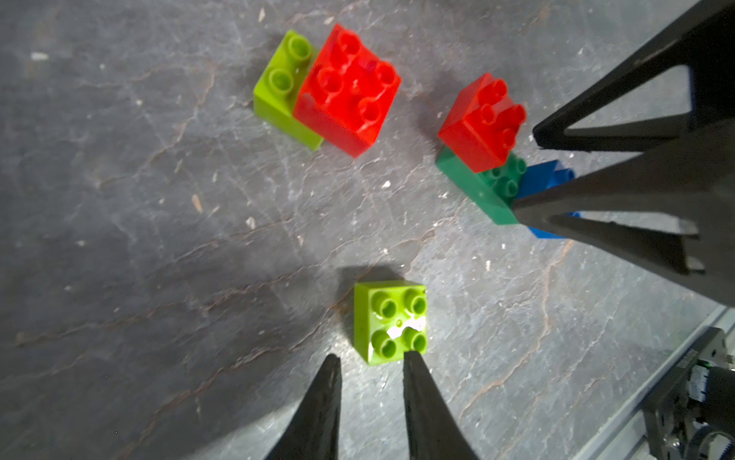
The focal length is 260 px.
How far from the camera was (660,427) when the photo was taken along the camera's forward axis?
0.793ft

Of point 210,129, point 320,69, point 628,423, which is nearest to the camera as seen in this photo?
point 320,69

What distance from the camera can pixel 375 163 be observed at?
141 millimetres

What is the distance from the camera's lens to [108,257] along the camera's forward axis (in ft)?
0.310

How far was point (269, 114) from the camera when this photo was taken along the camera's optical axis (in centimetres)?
11.1

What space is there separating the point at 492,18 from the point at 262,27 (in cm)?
16.3

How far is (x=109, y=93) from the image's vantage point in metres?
0.097

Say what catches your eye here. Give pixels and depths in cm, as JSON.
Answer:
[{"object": "loose lime brick", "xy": [391, 320], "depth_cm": 11.5}]

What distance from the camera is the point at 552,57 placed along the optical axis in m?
0.214

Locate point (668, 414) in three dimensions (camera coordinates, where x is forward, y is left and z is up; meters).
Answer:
(0.248, -0.291, -0.173)

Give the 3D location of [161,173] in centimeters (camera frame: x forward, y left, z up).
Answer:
(10.2, 8.3, 1.9)

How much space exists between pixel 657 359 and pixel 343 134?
0.386 m

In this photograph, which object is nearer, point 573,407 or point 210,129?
point 210,129

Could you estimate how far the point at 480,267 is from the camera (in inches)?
6.65

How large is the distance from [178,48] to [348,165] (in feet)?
0.275

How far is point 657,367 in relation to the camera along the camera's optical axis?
0.263 metres

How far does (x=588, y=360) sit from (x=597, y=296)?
0.165ft

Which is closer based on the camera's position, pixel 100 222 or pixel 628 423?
pixel 100 222
